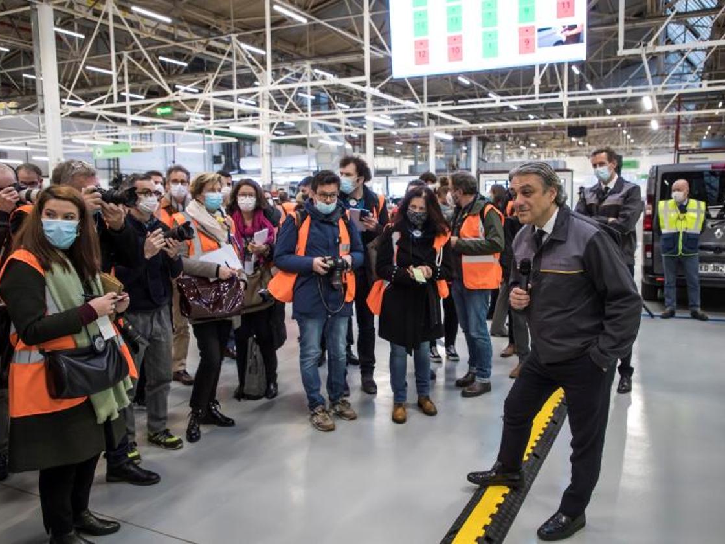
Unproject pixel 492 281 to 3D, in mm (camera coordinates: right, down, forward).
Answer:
(908, 65, 3896)

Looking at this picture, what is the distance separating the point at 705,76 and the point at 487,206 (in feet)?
56.8

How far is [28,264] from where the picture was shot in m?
1.94

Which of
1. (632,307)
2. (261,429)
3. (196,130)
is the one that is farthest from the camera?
(196,130)

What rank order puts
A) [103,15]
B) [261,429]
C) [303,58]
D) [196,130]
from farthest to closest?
[196,130], [303,58], [103,15], [261,429]

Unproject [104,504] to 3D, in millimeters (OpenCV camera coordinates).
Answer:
(-1206, 1088, 2602)

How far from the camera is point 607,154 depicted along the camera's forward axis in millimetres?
3969

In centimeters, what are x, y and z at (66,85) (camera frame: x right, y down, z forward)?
(-858, -540, 1615)

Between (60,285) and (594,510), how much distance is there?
95.4 inches

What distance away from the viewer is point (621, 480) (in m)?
2.77

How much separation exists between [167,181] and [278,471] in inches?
89.0

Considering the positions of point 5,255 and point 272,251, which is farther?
point 272,251

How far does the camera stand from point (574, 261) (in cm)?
216

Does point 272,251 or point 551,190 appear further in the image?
point 272,251

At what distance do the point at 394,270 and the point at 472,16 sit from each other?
414 cm

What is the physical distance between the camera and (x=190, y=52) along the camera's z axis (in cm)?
1454

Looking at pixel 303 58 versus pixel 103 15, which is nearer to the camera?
pixel 103 15

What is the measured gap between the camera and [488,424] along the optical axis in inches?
138

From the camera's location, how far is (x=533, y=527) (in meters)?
2.38

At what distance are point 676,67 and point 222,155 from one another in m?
22.4

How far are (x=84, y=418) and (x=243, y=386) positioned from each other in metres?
1.99

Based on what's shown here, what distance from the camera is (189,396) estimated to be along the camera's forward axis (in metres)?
4.10

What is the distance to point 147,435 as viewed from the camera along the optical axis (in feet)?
10.6
